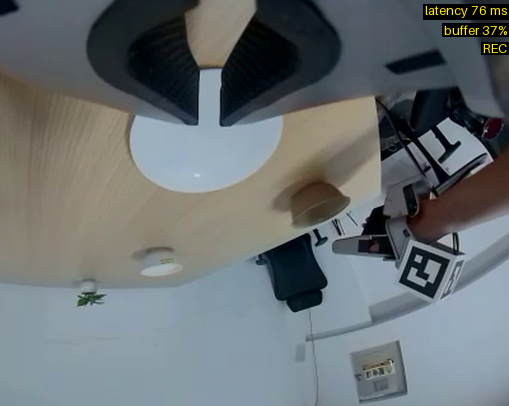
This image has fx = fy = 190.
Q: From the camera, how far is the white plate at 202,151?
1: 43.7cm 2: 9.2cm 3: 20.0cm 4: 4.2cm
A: 3
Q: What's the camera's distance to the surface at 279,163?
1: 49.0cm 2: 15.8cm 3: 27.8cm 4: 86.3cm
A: 3
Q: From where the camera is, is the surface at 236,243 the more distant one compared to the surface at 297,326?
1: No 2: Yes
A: 1
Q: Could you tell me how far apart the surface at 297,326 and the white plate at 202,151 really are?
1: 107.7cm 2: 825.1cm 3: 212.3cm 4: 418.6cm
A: 3
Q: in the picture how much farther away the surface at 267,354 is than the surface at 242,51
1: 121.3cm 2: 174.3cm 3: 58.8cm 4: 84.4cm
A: 1
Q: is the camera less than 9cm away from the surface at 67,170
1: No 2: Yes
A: 1
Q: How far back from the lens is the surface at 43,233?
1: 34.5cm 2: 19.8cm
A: 2
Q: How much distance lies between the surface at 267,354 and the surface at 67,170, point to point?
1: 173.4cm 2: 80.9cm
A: 1
